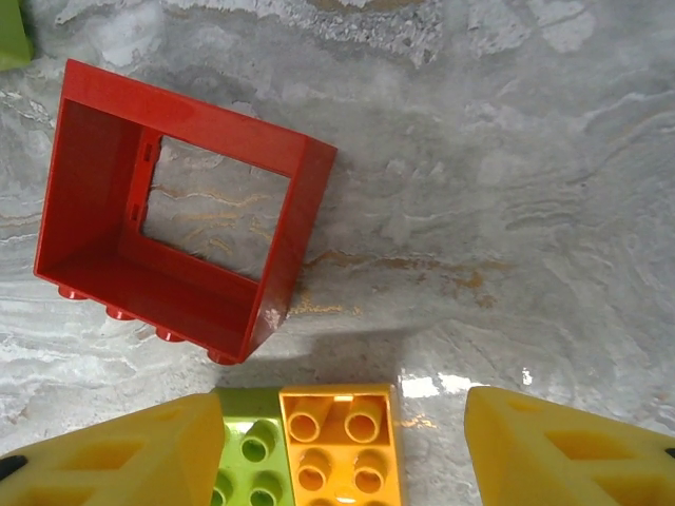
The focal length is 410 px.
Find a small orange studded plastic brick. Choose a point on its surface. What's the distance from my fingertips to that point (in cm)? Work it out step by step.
Where the fingertips would meet: at (343, 409), depth: about 9.3 cm
Small orange studded plastic brick: at (341, 427), depth: about 11.6 cm
Ahead = object depth - fingertip depth = 11.6 - 9.3 = 2.3 cm
Right of the fingertips: about 0.0 cm
Down from the fingertips: about 1.4 cm
Total distance = sqrt(ahead^2 + right^2 + down^2) = sqrt(2.3^2 + 0.0^2 + 1.4^2) = 2.7 cm
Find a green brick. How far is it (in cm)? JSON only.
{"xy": [254, 474], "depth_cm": 12.4}
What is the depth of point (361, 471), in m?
0.11
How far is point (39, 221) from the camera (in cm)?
14.5
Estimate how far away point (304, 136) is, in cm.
9.0
